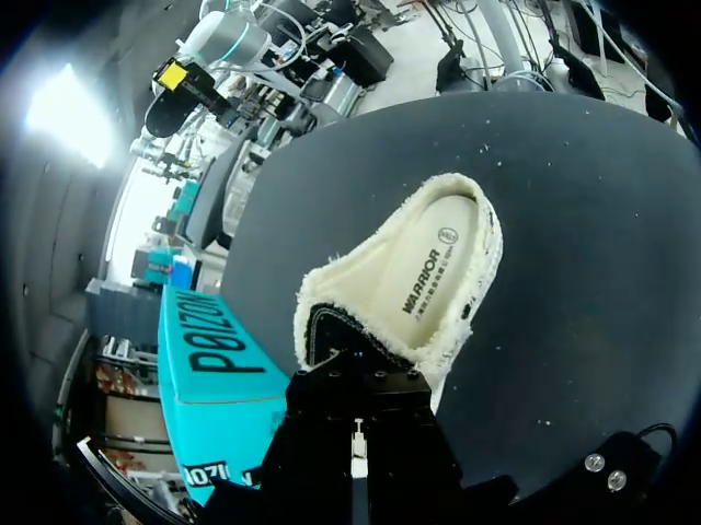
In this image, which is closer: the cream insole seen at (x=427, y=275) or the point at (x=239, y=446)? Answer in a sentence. I'd say the cream insole seen at (x=427, y=275).
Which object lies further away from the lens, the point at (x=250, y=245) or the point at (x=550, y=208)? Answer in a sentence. The more distant is the point at (x=250, y=245).
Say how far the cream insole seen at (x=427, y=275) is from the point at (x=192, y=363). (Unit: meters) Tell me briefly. Around 0.264 m, point to point.
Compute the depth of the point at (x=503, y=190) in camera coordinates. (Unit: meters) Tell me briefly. About 0.161 m from the camera.
